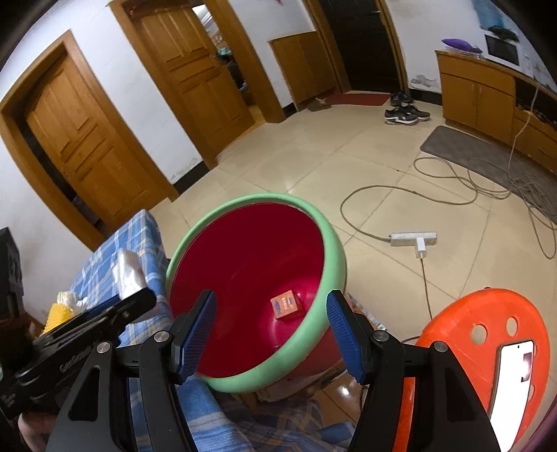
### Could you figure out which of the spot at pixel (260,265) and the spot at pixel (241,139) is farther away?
It's the spot at pixel (241,139).

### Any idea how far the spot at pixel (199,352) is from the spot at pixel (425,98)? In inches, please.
My estimate is 94.4 inches.

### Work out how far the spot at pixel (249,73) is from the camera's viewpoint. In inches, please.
67.6 inches or so.

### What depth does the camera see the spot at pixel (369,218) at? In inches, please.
About 33.5 inches.

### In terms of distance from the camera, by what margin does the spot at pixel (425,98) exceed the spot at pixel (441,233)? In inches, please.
I'd say 27.2 inches.

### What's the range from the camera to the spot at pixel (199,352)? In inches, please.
Roughly 3.1 inches.

